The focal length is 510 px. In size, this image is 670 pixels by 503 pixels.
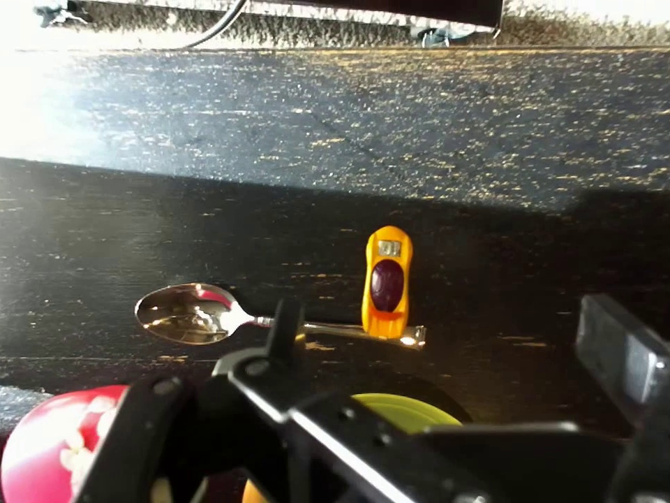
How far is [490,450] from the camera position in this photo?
90 millimetres

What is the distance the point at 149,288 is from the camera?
1.202 feet

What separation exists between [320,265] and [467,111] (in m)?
0.143

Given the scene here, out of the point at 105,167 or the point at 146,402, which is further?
the point at 105,167

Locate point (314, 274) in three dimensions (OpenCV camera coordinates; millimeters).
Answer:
(-14, 16, 357)

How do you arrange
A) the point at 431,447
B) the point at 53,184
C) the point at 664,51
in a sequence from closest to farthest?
the point at 431,447 < the point at 664,51 < the point at 53,184

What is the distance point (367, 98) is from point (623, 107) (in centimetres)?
16.8

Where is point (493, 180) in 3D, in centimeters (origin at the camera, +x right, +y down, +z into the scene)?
(10.6, -4.8, 34.3)

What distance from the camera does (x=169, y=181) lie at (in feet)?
1.174

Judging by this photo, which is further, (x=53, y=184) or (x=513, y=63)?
(x=53, y=184)

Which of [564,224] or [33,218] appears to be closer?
[564,224]

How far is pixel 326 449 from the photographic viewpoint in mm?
86

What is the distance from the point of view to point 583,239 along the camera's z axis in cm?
34.2

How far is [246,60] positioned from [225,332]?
184mm

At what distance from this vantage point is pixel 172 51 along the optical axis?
0.350 metres

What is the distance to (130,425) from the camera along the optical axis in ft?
0.316

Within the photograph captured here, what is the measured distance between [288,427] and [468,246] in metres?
0.275

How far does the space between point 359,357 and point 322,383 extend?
0.033m

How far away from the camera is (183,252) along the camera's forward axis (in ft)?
1.188

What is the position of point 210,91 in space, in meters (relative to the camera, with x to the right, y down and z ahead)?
(-0.084, -0.109, 0.350)

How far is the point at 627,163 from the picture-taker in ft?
1.099

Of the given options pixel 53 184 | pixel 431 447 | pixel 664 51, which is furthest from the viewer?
pixel 53 184

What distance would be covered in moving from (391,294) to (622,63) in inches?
8.34
